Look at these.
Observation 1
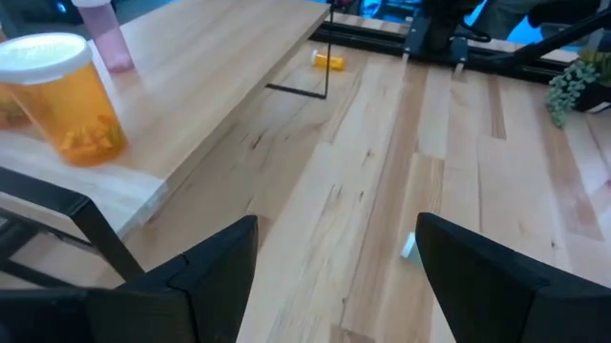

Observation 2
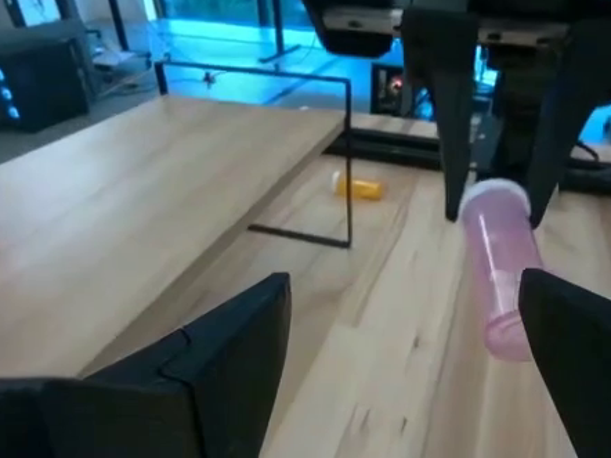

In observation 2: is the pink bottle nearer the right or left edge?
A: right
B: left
A: right
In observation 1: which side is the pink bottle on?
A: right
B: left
B: left
